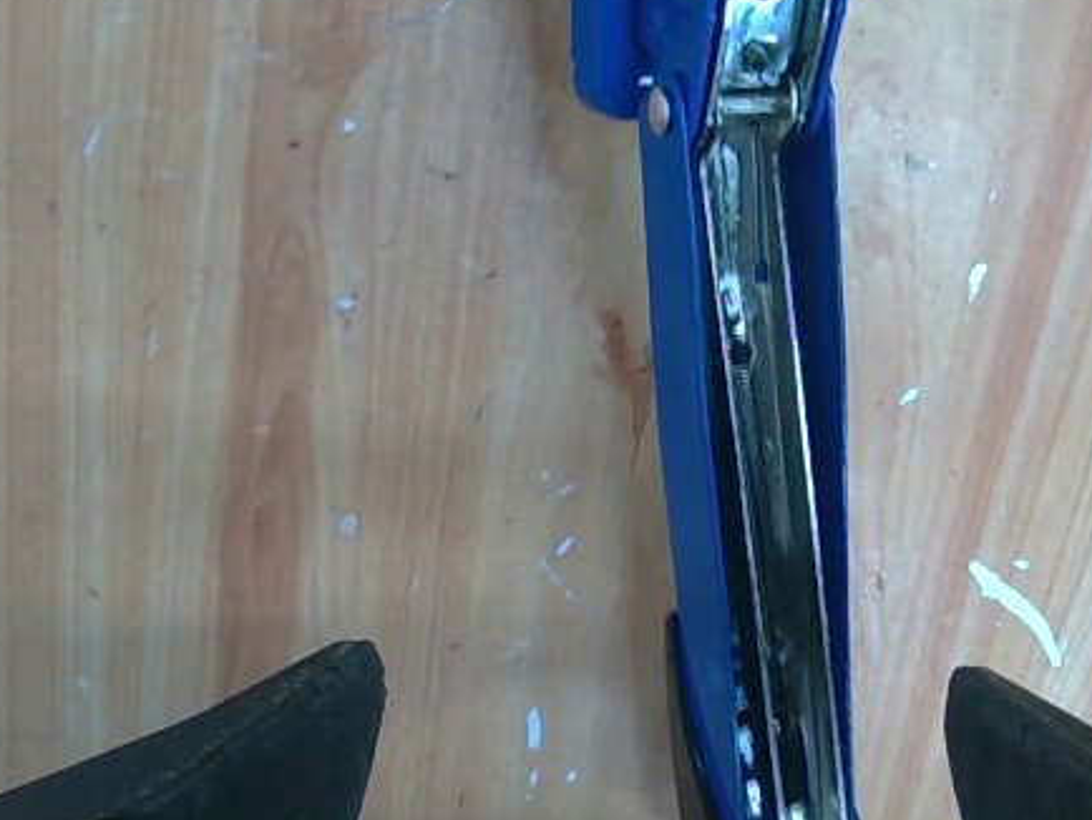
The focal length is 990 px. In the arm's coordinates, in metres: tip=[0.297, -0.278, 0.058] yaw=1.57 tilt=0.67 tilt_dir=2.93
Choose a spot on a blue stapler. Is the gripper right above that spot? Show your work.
Blue stapler: pixel (705, 41)
Where the gripper would land: (621, 596)
Offset right in the image: about 0.003 m
Offset up in the image: about 0.087 m
Image right, in the arm's axes = (cos(yaw), sin(yaw)) = (cos(1.57), sin(1.57)) = (0.001, 1.000)
Image up, in the arm's axes = (-sin(yaw), cos(yaw)) = (-1.000, 0.001)
Move = offset right * image right + offset up * image up = 0.003 * (0.001, 1.000) + 0.087 * (-1.000, 0.001) = (-0.087, 0.003) m
Target = tip + move = (0.297, -0.278) + (-0.087, 0.003) = (0.210, -0.275) m
Distance to move = sqrt((-0.087)^2 + 0.003^2) = 0.087 m
Lined up (within 0.02 m)? 0.087 >= 0.02, so no
